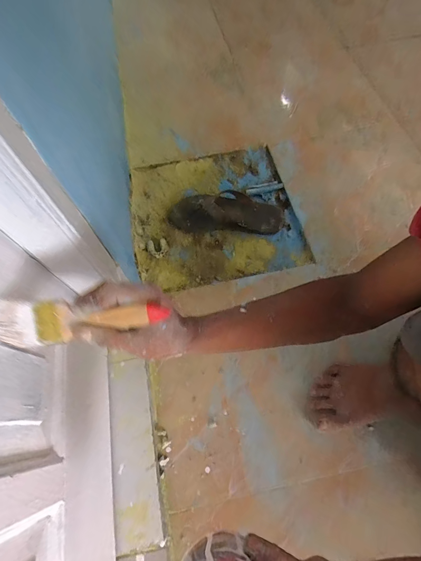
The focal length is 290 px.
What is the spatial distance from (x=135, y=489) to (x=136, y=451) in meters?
0.055

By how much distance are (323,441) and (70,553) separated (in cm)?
41.7

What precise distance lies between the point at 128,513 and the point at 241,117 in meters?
1.077

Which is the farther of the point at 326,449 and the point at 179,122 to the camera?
the point at 179,122

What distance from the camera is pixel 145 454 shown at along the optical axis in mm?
519

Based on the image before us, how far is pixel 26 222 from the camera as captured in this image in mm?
321

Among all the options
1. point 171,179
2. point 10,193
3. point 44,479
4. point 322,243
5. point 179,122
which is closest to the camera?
point 10,193

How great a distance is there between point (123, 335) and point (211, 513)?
391mm

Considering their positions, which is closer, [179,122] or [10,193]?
[10,193]

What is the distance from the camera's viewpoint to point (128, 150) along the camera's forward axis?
0.876 m

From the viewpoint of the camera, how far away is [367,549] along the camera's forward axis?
0.462 meters

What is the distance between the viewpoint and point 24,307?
314 mm

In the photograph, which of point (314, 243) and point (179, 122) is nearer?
point (314, 243)

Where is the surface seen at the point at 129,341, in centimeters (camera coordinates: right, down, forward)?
(-8.7, 6.6, 31.7)

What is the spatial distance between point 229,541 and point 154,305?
252 millimetres

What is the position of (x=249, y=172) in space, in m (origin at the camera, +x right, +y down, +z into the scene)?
(0.111, -0.309, 0.844)

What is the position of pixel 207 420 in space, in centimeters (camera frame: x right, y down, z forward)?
(-0.6, 26.4, 55.6)

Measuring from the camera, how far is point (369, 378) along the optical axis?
554 millimetres

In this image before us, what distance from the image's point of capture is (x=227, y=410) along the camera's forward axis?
0.562 meters

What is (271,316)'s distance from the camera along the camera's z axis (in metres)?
0.377

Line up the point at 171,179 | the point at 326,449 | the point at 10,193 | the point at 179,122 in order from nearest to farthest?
the point at 10,193
the point at 326,449
the point at 171,179
the point at 179,122

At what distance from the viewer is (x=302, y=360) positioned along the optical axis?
23.19 inches

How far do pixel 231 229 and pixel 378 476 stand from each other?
1.883 feet
